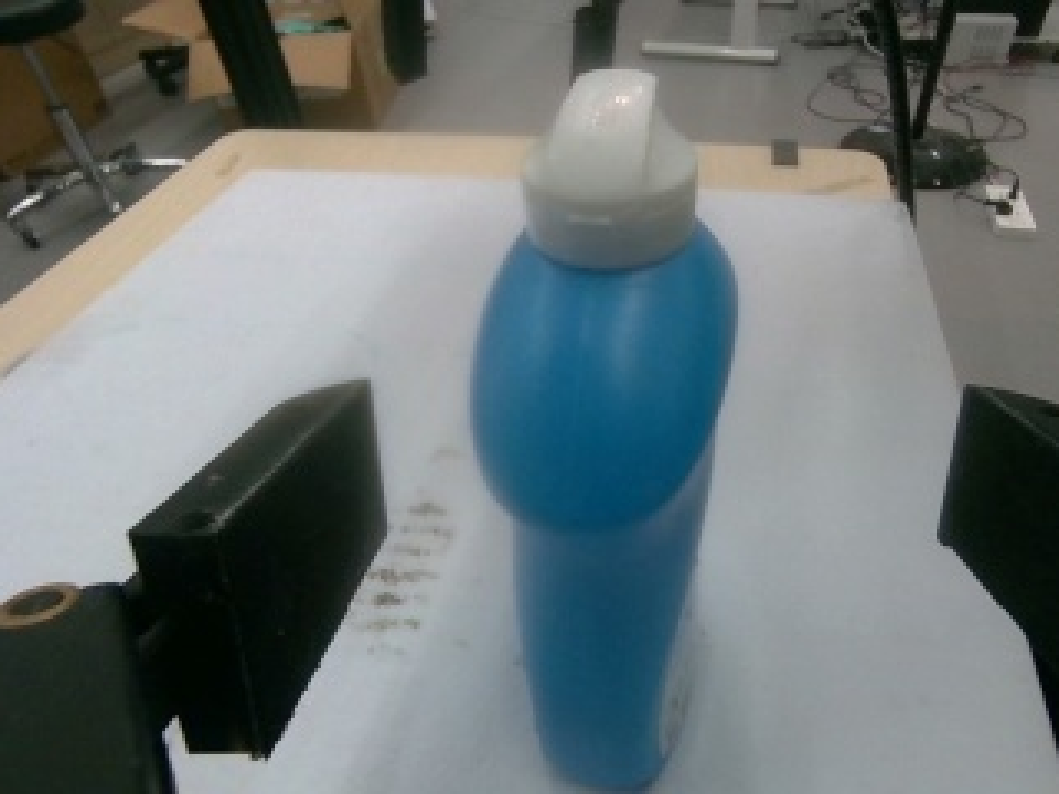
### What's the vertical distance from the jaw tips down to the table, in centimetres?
The tips are 16.5cm up.

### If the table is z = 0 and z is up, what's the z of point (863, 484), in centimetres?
Its height is 0.0cm.

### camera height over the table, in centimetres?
The camera is at 24.8cm.

